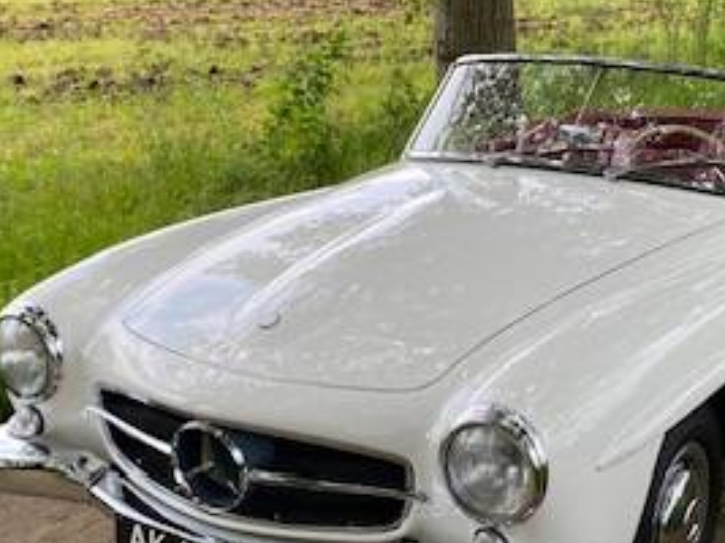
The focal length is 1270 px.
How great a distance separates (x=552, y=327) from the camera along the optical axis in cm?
304

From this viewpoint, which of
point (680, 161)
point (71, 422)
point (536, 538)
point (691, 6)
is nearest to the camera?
point (536, 538)

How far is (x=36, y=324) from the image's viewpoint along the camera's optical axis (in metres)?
3.53

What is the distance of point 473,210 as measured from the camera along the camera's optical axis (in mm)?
3879

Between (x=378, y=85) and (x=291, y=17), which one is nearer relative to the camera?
(x=378, y=85)

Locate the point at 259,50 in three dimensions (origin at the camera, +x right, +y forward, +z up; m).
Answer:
(-1.20, 15.81, 2.64)

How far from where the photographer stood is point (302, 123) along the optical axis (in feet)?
25.2

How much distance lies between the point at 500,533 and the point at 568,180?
67.7 inches

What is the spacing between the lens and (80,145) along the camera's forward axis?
9725mm

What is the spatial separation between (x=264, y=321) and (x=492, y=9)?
4.81 meters

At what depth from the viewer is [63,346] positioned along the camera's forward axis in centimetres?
347

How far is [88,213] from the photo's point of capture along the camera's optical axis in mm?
6707

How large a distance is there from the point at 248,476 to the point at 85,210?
4028 mm

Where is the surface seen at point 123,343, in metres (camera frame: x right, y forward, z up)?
(-0.60, 3.34, -0.19)

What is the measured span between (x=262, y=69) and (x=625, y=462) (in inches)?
460

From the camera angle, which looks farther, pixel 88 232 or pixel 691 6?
pixel 691 6

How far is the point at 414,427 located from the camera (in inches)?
111

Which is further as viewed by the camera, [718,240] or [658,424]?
[718,240]

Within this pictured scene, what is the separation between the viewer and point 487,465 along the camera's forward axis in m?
2.71

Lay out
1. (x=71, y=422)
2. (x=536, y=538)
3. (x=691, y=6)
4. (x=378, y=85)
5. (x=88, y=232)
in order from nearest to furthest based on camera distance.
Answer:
(x=536, y=538)
(x=71, y=422)
(x=88, y=232)
(x=378, y=85)
(x=691, y=6)

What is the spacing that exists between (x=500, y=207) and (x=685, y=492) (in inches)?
44.0

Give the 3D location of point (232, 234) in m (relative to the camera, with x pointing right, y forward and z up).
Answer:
(-0.38, 3.92, 0.11)

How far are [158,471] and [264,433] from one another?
444mm
